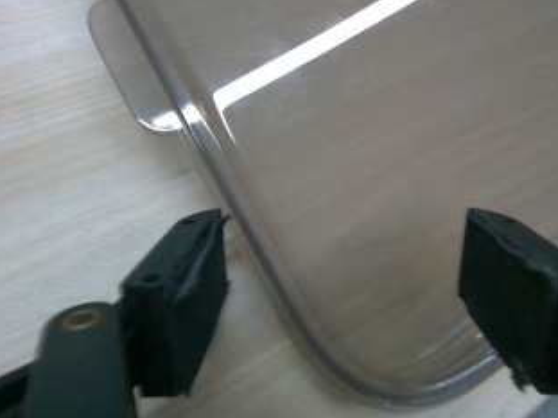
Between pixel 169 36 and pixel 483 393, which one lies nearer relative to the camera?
pixel 483 393

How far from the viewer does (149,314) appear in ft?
0.213

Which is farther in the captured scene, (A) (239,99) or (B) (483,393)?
(A) (239,99)

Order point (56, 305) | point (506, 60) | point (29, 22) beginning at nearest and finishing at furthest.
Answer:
point (56, 305), point (29, 22), point (506, 60)

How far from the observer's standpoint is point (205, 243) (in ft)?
0.268

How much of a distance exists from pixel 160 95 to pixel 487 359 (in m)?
0.122

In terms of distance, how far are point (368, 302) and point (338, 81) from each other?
77 mm

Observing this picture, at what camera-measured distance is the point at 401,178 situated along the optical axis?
0.127 m

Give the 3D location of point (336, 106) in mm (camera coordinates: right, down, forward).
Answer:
(20, -36, 134)

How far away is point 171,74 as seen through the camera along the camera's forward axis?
0.129 m

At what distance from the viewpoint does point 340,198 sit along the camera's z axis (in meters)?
0.122

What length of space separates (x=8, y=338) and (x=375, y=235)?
0.325 feet

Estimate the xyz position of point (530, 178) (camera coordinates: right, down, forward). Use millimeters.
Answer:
(92, -11, 134)

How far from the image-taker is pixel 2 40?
0.125m

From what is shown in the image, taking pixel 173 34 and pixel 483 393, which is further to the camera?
pixel 173 34

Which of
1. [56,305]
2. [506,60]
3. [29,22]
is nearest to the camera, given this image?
[56,305]

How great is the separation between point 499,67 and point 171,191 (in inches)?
5.38

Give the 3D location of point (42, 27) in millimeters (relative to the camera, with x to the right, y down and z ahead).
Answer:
(-74, -57, 129)

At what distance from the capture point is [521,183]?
0.132 m

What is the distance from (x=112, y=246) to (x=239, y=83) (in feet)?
0.215

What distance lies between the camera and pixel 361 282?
114 millimetres

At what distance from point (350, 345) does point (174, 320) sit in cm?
5.9

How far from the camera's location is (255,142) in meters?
0.125
